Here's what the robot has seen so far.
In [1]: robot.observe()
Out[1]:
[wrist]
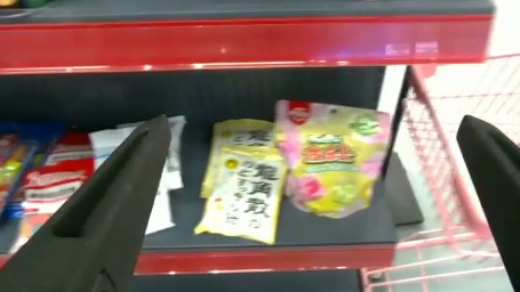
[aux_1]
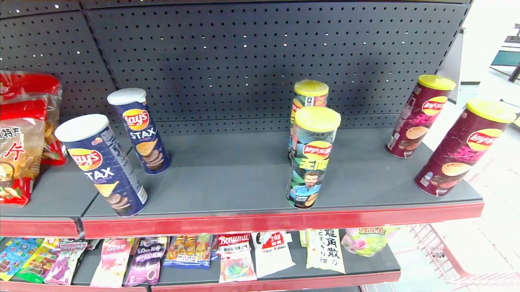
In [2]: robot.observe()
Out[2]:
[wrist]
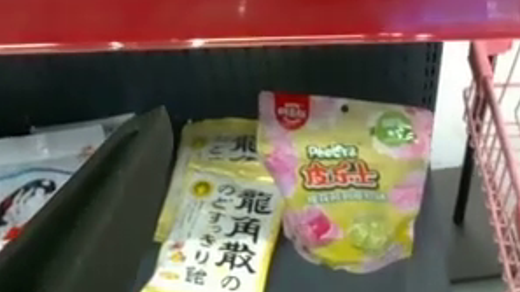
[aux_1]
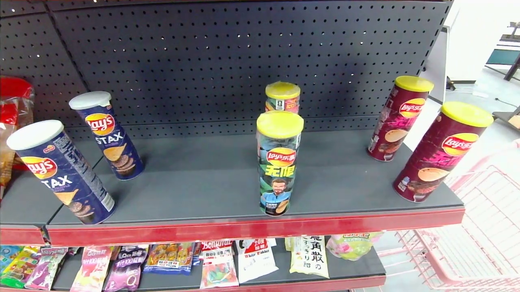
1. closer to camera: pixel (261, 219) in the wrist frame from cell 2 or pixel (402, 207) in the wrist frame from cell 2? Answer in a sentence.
In the comparison between pixel (261, 219) in the wrist frame from cell 2 and pixel (402, 207) in the wrist frame from cell 2, the closer to the camera is pixel (402, 207) in the wrist frame from cell 2.
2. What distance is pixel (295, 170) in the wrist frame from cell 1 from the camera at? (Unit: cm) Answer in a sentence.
Pixel (295, 170) in the wrist frame from cell 1 lies at roughly 59.7 cm from the camera.
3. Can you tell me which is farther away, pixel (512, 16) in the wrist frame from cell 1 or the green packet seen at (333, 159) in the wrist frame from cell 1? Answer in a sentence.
Comparing the green packet seen at (333, 159) in the wrist frame from cell 1 and pixel (512, 16) in the wrist frame from cell 1, the more distant object is pixel (512, 16) in the wrist frame from cell 1.
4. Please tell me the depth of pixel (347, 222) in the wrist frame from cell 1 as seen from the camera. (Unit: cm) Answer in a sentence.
In camera coordinates, pixel (347, 222) in the wrist frame from cell 1 has a depth of 63.0 cm.
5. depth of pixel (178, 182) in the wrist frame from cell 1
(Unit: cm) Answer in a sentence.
The scene depth at pixel (178, 182) in the wrist frame from cell 1 is 68.4 cm.
